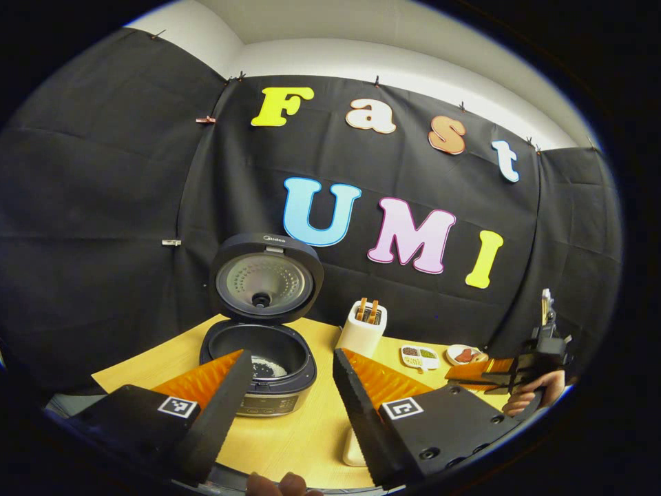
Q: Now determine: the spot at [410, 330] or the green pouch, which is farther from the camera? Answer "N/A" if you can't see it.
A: N/A
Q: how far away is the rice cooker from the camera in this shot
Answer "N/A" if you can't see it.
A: 44 centimetres
